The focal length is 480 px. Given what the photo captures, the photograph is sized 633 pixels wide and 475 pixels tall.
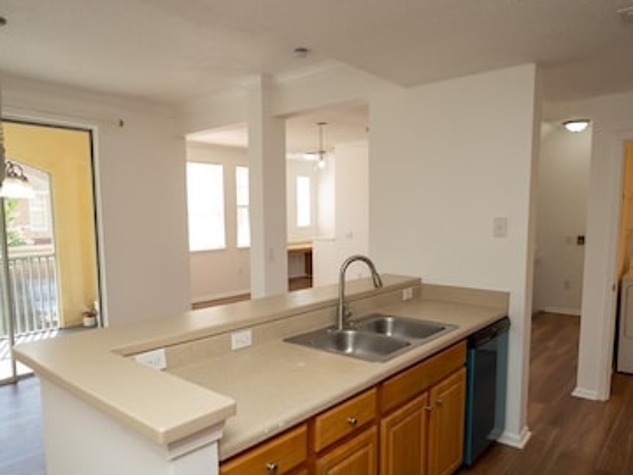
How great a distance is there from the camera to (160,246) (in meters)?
5.10

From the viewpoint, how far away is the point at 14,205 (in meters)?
4.17

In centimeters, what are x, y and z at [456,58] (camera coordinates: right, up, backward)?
(77, 98, -274)

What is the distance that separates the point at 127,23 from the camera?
2.82 meters

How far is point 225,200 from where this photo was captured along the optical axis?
25.9 ft

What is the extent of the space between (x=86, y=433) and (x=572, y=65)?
3.20 metres

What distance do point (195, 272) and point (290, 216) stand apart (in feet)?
8.25

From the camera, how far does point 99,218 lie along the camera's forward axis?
461 centimetres

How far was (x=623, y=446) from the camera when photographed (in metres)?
3.07

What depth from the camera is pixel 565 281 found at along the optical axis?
265 inches

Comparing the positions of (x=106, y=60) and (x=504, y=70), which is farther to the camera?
(x=106, y=60)

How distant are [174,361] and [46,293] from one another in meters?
3.94

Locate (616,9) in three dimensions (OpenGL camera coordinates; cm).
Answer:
(127, 96, -217)

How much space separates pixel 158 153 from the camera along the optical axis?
16.5 ft

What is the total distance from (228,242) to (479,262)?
17.9ft

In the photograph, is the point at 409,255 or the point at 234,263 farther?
the point at 234,263

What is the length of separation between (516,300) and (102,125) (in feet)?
12.9

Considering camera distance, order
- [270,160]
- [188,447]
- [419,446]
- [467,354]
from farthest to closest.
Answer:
1. [270,160]
2. [467,354]
3. [419,446]
4. [188,447]

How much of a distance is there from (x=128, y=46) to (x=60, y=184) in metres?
2.42

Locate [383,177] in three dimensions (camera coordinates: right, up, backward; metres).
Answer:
(0.47, 0.42, -3.47)

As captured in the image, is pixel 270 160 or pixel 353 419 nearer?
pixel 353 419

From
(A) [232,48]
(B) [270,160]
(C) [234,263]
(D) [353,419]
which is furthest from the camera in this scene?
(C) [234,263]

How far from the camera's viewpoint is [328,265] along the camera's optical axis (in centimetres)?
795
